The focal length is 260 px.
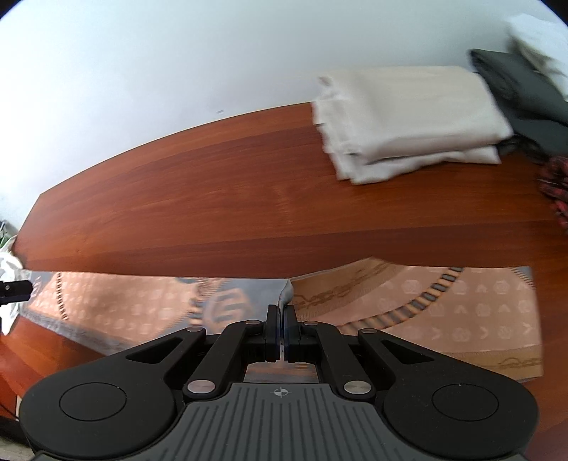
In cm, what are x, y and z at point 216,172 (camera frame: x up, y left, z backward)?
(13.1, 11.8, -44.6)

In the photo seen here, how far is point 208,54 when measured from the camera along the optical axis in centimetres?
42.6

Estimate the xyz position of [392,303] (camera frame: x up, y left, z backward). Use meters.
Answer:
(-0.052, -0.101, -0.230)

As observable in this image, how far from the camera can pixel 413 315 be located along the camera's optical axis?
232mm

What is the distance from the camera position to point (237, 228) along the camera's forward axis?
0.36m

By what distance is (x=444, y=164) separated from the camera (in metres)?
0.33

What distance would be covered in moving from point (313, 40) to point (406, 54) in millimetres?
186

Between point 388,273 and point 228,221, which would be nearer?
point 388,273

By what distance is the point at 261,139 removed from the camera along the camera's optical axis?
1.538ft

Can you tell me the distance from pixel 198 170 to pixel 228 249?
208mm

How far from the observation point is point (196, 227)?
383mm

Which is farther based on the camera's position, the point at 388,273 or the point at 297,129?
the point at 297,129

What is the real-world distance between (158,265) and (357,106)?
1.189ft

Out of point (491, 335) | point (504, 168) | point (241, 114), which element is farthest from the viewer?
point (241, 114)

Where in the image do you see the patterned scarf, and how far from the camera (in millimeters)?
(444, 308), 230 millimeters

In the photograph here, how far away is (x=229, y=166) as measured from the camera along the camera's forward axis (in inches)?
17.58

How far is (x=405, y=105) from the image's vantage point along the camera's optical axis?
308 mm

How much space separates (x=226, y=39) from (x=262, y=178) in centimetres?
31.2
